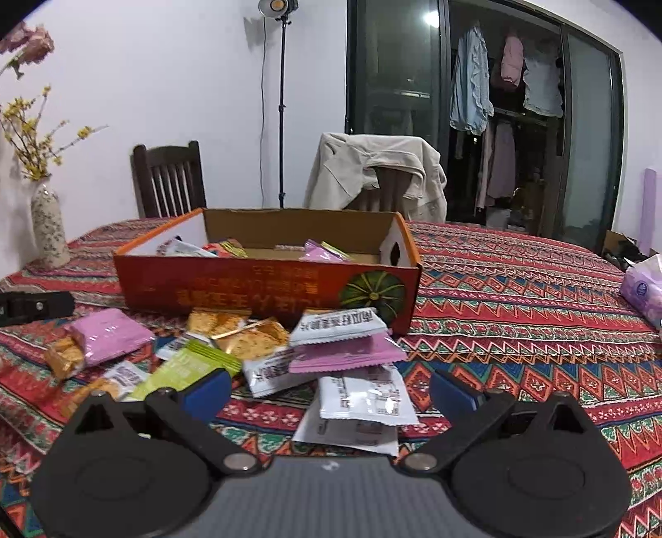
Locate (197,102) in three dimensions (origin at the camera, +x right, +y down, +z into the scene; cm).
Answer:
(-58.0, -85.0, 103.5)

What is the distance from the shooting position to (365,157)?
1122mm

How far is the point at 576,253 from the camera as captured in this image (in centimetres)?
59.0

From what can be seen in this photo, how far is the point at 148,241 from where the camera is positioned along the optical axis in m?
0.344

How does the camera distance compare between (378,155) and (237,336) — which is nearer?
(237,336)

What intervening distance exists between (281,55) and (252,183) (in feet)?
2.780

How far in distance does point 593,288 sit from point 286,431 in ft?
1.816

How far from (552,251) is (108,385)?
81.0 centimetres

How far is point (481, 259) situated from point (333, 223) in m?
0.263

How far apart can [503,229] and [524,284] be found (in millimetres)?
3537

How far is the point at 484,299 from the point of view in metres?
0.353

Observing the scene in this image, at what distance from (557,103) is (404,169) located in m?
2.438

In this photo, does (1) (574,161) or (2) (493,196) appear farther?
(2) (493,196)

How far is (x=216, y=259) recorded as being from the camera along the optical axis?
264 millimetres

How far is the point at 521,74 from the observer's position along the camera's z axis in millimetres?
1713

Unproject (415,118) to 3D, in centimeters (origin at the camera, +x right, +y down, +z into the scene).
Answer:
(57.0, -123.1, 177.5)

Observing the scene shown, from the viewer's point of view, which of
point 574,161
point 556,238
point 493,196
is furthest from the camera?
point 493,196

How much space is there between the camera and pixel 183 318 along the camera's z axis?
300 millimetres

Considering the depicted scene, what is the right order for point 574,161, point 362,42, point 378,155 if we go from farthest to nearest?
point 574,161 → point 362,42 → point 378,155

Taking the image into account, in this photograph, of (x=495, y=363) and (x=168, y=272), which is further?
(x=168, y=272)

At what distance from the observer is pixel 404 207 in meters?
1.180

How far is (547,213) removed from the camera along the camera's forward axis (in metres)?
2.936

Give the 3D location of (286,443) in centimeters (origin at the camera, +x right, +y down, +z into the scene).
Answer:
(-2.9, 9.0, 17.7)
